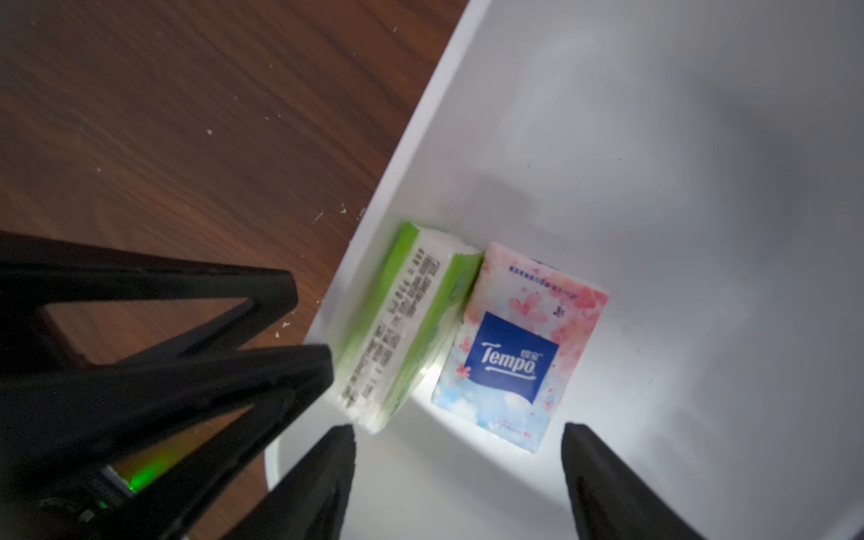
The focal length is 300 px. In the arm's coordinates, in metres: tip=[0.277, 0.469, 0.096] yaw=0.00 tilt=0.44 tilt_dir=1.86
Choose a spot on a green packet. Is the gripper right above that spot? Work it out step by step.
Green packet: at (412, 308)
Spot straight below the gripper: (464, 387)
Gap right in the picture ~ -0.019 m
Gap up in the picture ~ 0.037 m
Picture right, in the arm's axes = (cos(yaw), sin(yaw)) = (cos(0.00), sin(0.00)) = (1.000, 0.000)
Picture up, in the arm's axes = (-sin(yaw), cos(yaw)) = (0.000, 1.000)
Move = gap right * picture right + gap up * picture up = -0.019 * (1.000, 0.000) + 0.037 * (0.000, 1.000) = (-0.019, 0.037) m
Target = tip + move = (0.277, 0.469) + (-0.019, 0.037) = (0.258, 0.506) m
Length of the move = sqrt((-0.019)**2 + 0.037**2) = 0.042 m
Lined up (within 0.02 m)? 0.042 >= 0.02, so no
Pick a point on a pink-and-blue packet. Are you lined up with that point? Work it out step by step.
Pink-and-blue packet: at (532, 312)
Spot straight below the gripper: (464, 387)
Gap right in the picture ~ 0.029 m
Gap up in the picture ~ 0.033 m
Picture right, in the arm's axes = (cos(yaw), sin(yaw)) = (cos(0.00), sin(0.00)) = (1.000, 0.000)
Picture up, in the arm's axes = (-sin(yaw), cos(yaw)) = (0.000, 1.000)
Move = gap right * picture right + gap up * picture up = 0.029 * (1.000, 0.000) + 0.033 * (0.000, 1.000) = (0.029, 0.033) m
Target = tip + move = (0.277, 0.469) + (0.029, 0.033) = (0.306, 0.502) m
Length of the move = sqrt(0.029**2 + 0.033**2) = 0.044 m
Lined up (within 0.02 m)? 0.044 >= 0.02, so no
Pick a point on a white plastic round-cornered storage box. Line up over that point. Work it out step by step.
White plastic round-cornered storage box: at (640, 139)
Spot straight below the gripper: (464, 387)
Gap right in the picture ~ 0.079 m
Gap up in the picture ~ 0.106 m
Picture right, in the arm's axes = (cos(yaw), sin(yaw)) = (cos(0.00), sin(0.00)) = (1.000, 0.000)
Picture up, in the arm's axes = (-sin(yaw), cos(yaw)) = (0.000, 1.000)
Move = gap right * picture right + gap up * picture up = 0.079 * (1.000, 0.000) + 0.106 * (0.000, 1.000) = (0.079, 0.106) m
Target = tip + move = (0.277, 0.469) + (0.079, 0.106) = (0.356, 0.575) m
Length of the move = sqrt(0.079**2 + 0.106**2) = 0.132 m
Lined up already (within 0.02 m)? 0.132 >= 0.02, so no
